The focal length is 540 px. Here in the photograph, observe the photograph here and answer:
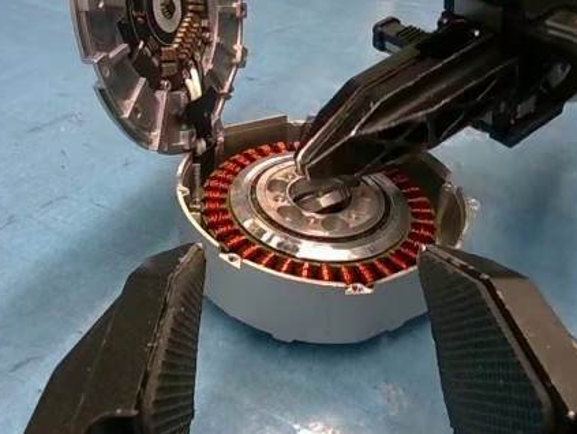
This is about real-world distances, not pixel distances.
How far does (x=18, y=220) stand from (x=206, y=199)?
0.238 feet

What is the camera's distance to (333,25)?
1.335 feet

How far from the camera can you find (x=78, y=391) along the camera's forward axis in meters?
0.06

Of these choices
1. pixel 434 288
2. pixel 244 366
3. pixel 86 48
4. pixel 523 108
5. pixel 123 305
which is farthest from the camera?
pixel 523 108

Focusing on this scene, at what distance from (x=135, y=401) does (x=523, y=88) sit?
163 mm

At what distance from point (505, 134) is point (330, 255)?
0.271 feet

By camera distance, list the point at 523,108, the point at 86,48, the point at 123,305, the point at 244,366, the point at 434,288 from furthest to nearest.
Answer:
the point at 523,108, the point at 244,366, the point at 86,48, the point at 434,288, the point at 123,305

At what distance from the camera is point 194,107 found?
7.24 inches

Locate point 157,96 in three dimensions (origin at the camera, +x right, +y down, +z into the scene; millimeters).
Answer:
(-42, -38, 170)

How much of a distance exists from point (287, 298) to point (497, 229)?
0.12 metres

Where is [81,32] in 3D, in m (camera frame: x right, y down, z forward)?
(-0.052, -0.046, 0.131)

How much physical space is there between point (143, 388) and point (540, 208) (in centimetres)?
22.1

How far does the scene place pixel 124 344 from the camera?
0.228ft

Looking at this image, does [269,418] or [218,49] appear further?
[218,49]

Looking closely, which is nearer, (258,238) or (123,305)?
(123,305)

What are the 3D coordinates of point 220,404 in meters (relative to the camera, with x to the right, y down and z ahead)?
(-0.019, 0.052, 0.147)

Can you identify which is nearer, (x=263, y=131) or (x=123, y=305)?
(x=123, y=305)

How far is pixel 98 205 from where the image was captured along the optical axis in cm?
20.5

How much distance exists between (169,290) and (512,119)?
5.96 inches

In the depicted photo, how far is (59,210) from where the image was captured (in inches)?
7.88

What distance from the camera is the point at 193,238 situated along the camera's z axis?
0.16m

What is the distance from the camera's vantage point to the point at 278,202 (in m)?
0.18

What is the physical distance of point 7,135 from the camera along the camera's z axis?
0.775 feet
